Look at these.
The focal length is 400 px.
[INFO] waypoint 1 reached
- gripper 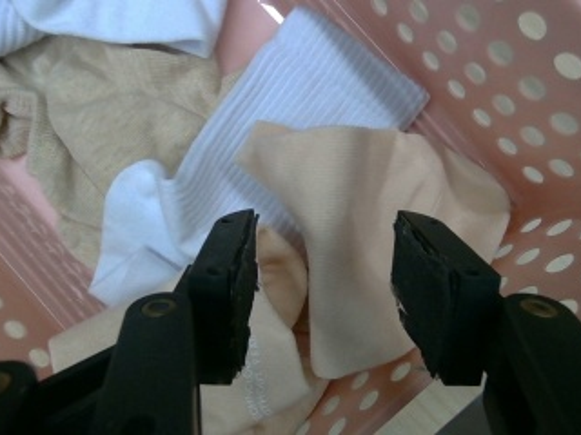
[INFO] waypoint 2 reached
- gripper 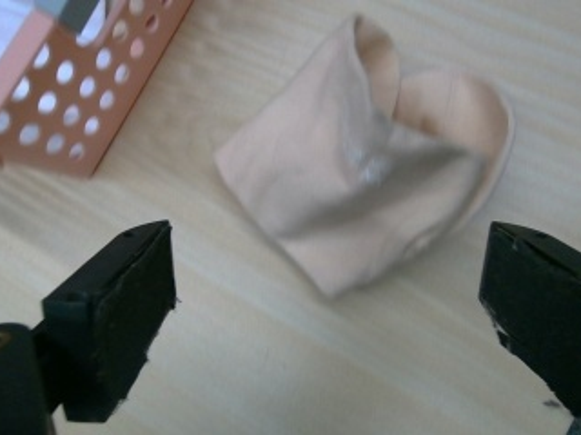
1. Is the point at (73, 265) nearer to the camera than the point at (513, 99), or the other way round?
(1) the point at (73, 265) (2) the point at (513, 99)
2
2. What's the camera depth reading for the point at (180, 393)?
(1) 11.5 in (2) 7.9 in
2
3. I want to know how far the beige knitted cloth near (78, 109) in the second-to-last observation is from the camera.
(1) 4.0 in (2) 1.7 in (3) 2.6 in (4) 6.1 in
4
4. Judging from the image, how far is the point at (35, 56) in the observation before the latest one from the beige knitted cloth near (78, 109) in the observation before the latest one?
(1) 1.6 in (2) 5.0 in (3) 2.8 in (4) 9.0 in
1
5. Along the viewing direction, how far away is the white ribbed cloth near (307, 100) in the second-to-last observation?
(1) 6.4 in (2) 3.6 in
1
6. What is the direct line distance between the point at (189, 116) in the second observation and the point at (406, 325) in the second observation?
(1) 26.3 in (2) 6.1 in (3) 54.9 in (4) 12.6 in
2
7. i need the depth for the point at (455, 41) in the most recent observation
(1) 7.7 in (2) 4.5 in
1
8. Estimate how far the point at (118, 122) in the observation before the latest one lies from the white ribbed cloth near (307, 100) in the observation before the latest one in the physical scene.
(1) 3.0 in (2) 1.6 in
1
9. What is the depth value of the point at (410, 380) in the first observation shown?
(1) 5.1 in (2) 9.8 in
1
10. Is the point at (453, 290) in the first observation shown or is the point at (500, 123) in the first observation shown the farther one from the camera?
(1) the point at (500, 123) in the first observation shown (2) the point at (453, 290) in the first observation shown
1
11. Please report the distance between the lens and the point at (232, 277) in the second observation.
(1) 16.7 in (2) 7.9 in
2
